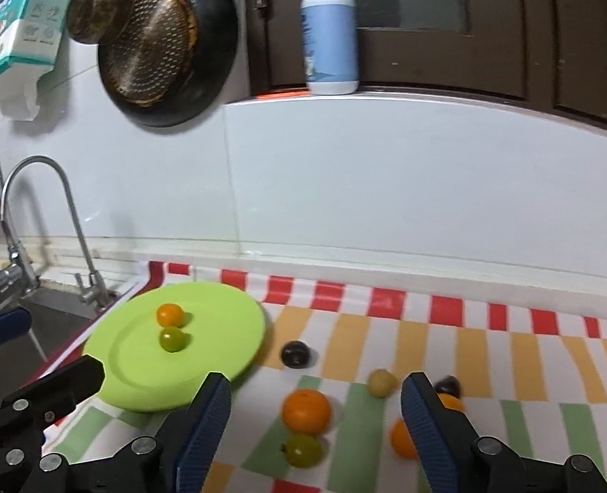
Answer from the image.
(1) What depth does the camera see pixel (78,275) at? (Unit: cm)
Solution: About 42 cm.
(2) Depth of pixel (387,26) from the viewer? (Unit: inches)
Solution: I'd estimate 14 in.
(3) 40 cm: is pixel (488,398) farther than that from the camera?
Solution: No.
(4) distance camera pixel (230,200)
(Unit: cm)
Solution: Estimated at 44 cm.
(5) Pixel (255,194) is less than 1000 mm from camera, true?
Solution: Yes.
